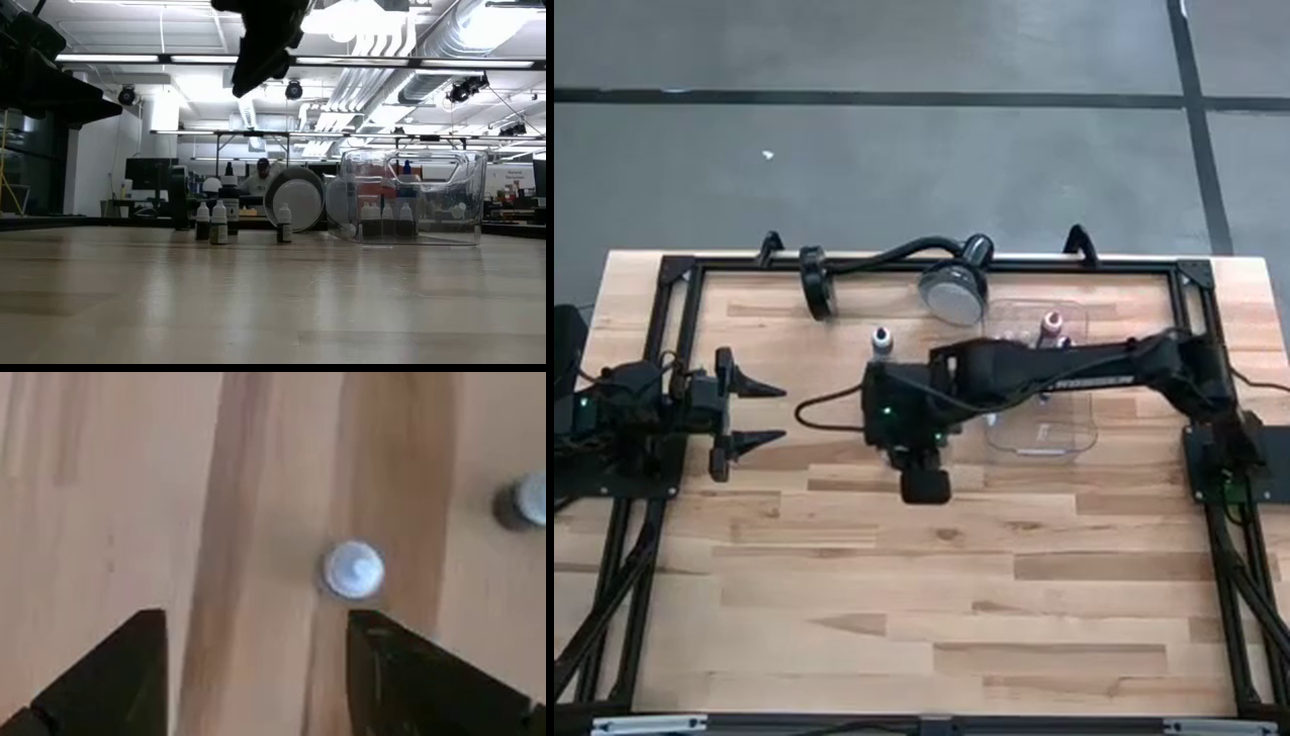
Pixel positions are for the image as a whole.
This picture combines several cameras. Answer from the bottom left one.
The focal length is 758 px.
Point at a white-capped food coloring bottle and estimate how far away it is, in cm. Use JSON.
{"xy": [355, 569], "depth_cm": 23.3}
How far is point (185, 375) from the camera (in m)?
0.28
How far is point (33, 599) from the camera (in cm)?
27.6
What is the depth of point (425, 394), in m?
0.28
